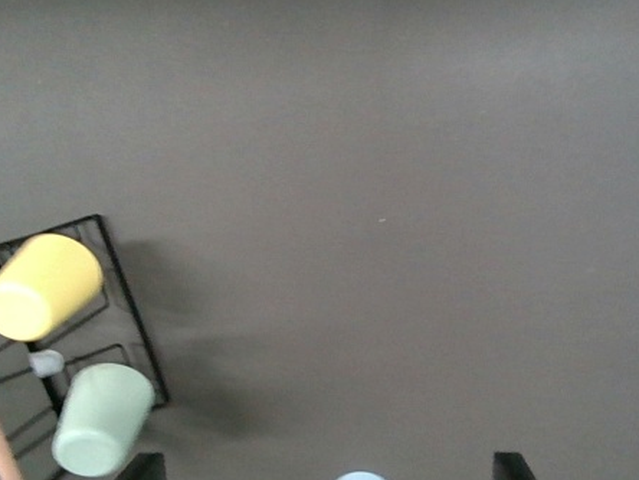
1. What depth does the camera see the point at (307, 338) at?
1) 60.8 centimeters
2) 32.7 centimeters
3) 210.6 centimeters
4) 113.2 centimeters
1
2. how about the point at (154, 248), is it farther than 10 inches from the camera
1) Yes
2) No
1
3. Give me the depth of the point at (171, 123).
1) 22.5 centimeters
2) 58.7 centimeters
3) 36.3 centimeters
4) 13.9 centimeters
2
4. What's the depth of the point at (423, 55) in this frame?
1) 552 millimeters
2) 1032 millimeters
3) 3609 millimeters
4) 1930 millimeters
1
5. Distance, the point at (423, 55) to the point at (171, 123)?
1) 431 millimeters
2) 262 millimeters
2
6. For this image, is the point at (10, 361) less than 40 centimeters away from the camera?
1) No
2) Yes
1
